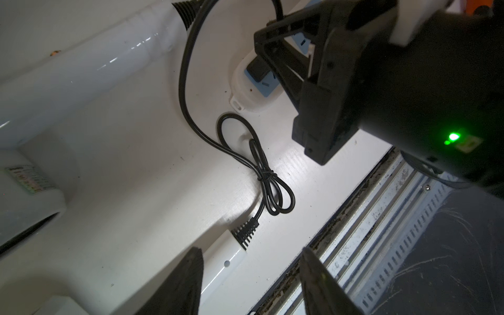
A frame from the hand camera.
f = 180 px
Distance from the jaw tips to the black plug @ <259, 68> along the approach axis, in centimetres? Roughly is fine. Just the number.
13

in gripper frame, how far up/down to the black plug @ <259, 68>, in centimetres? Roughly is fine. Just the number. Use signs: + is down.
-8

